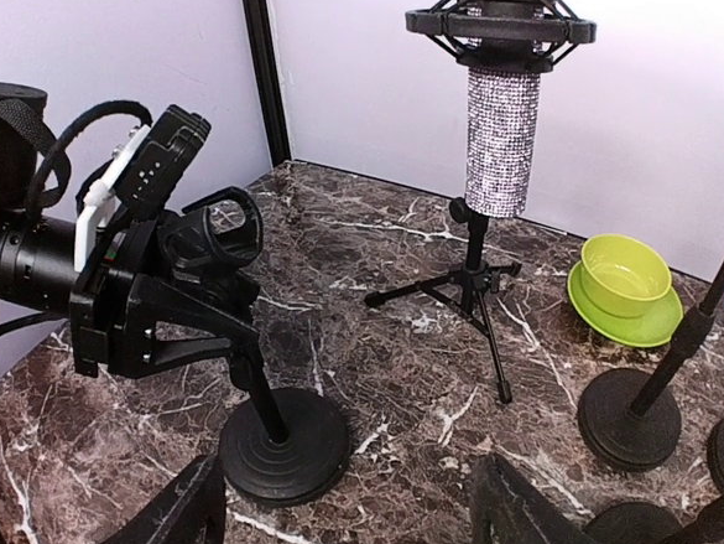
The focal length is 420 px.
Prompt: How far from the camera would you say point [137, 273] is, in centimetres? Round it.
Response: 19

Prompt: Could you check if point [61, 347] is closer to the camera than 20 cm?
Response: no

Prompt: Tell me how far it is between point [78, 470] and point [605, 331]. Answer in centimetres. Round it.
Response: 55

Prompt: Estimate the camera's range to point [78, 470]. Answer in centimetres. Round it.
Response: 32

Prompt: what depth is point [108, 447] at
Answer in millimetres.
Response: 339

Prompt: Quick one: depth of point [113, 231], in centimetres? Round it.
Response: 20

